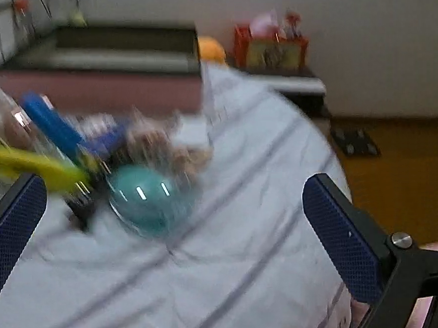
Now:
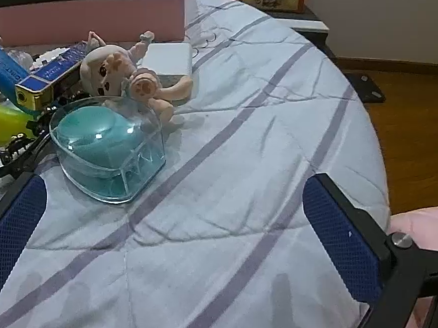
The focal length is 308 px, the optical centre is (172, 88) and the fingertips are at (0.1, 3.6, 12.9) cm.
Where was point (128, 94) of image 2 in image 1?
[165, 160]
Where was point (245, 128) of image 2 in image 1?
[249, 186]
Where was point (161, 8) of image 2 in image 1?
[184, 88]
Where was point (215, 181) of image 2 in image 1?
[227, 223]
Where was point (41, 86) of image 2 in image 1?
[100, 152]
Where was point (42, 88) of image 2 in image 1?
[101, 153]
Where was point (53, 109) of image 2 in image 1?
[109, 169]
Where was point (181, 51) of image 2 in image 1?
[201, 127]
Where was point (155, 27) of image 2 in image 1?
[179, 103]
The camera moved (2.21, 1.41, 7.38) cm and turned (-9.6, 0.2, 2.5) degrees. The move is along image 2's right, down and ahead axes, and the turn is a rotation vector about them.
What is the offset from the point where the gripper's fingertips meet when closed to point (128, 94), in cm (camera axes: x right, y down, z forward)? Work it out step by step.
Same point in image 1: (165, 160)
Lens distortion: small
With the camera's turn undone = (165, 160) rotated by (9.6, -0.2, -2.5) degrees = (166, 107)
Disparity in x = 166 - 128 = 38 px
Pixels from centre = 166 - 172 = -6 px
Depth = (focal length * move right - pixels from centre * move ahead) / disparity = (308 * 2.21 - (-6) * 7.38) / 38 = (680.68 - (-44.28)) / 38 = 724.96 / 38 = 19.1 cm
Right of the camera = (x - centre x) * depth / focal length = (128 - 172) * 19.1 / 308 = -2.7 cm
Down from the camera = (y - centre y) * depth / focal length = (94 - 88) * 19.1 / 308 = 0.4 cm
Offset = (right, down, depth) - fingertips = (-2.7, 0.4, 19.1) - (0.1, 3.6, 12.9) = (-2.8, -3.2, 6.2) cm
Would closing now pinch that exact spot? no
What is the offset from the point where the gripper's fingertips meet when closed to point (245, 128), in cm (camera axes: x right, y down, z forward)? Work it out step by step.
Same point in image 1: (249, 186)
Lens distortion: small
With the camera's turn undone = (249, 186) rotated by (9.6, -0.2, -2.5) degrees = (248, 128)
Disparity in x = 248 - 245 = 3 px, too small to triangulate
Depth by eye ≈ 19.3 cm
Right of the camera ≈ 4.7 cm
Down from the camera ≈ 2.6 cm
Offset = (right, down, depth) - fingertips = (4.7, 2.6, 19.3) - (0.1, 3.6, 12.9) = (4.6, -1.0, 6.4) cm
Would closing now pinch that exact spot? no
